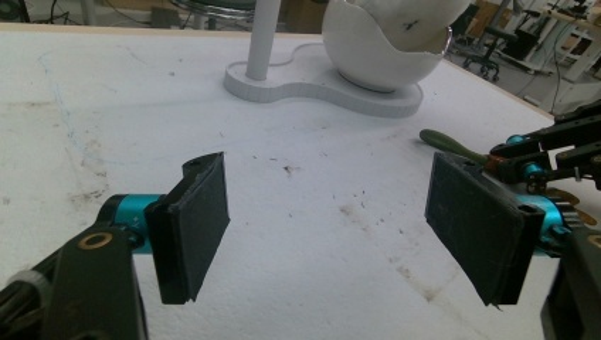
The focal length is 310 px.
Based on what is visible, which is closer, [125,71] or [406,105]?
[125,71]

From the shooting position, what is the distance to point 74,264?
0.195 ft

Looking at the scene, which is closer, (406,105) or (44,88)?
(44,88)

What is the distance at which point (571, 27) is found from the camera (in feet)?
10.63

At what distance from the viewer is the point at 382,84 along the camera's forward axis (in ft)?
1.08

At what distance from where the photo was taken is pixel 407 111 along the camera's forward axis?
1.137ft

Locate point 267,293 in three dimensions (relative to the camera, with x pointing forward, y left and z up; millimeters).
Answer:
(150, 16, -60)

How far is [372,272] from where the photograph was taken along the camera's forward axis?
17.5cm

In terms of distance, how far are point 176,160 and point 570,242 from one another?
0.649 feet

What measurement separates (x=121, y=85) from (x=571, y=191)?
1.456 feet

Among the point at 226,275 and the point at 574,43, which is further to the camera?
the point at 574,43

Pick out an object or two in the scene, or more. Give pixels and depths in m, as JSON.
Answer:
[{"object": "white stand", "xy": [321, 81], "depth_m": 0.330}, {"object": "egg-shaped bowl", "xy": [386, 43], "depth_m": 0.286}]

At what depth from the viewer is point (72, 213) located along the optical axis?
0.511 feet

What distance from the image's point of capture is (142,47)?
1.038 feet

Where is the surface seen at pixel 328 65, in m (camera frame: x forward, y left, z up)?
(0.372, -0.033, 0.126)

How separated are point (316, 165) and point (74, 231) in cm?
15.6

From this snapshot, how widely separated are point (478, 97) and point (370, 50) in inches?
11.00

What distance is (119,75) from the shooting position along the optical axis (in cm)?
26.5
